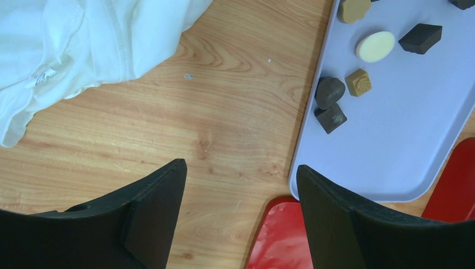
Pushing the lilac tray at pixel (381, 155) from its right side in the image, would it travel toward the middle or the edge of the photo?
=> the middle
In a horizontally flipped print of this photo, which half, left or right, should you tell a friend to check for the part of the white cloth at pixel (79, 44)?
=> right
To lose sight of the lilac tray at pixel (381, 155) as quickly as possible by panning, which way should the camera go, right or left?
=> left
